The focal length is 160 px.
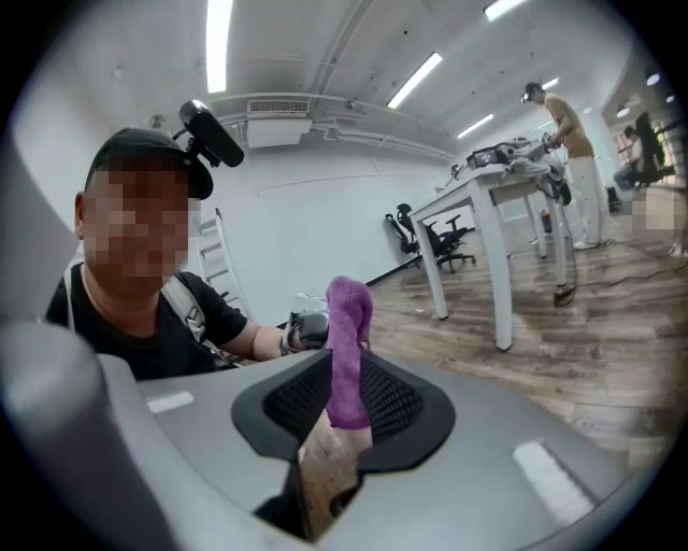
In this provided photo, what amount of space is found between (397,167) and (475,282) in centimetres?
340.7

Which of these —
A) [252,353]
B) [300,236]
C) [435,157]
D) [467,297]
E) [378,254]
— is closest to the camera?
[252,353]

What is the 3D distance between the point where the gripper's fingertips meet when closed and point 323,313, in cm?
6.2

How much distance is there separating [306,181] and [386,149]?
2.38 meters

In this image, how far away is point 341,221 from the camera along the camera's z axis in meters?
2.74

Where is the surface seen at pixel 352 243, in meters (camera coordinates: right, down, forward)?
(0.073, -0.482, 2.797)

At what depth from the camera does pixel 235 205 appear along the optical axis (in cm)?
199.6

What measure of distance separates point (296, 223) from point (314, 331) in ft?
8.19

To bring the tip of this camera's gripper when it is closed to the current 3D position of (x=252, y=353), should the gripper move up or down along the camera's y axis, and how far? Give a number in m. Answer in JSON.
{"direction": "down", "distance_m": 0.158}

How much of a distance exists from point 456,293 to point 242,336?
1535mm

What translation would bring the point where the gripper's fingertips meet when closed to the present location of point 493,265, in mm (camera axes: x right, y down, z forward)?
(566, -76, 390)

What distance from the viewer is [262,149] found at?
2.17 m

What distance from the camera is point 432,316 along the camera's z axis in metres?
1.08

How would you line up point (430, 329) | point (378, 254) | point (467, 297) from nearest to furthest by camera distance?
point (430, 329) < point (467, 297) < point (378, 254)

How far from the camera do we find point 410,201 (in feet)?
11.43

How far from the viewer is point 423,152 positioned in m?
3.60

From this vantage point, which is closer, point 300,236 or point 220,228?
point 220,228

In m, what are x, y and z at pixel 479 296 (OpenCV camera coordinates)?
(1.012, 0.193, 1.035)

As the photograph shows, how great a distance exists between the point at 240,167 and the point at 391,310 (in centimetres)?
296.2

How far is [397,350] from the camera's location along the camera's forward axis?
0.90m

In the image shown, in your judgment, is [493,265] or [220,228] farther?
[220,228]

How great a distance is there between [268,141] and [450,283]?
3217mm

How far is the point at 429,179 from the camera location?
3.94 meters

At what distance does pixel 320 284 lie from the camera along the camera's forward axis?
2.50 meters

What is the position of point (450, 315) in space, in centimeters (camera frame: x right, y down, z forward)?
(71.4, 30.9, 99.4)

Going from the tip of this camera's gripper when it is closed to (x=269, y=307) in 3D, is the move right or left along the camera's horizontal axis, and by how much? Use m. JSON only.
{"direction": "left", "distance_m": 1.106}

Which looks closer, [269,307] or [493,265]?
[493,265]
